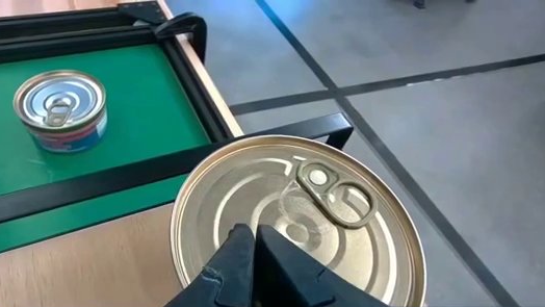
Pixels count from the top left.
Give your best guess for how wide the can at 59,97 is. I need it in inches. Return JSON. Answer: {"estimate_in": 3.2}
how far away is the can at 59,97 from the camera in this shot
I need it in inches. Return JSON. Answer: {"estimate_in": 13.3}
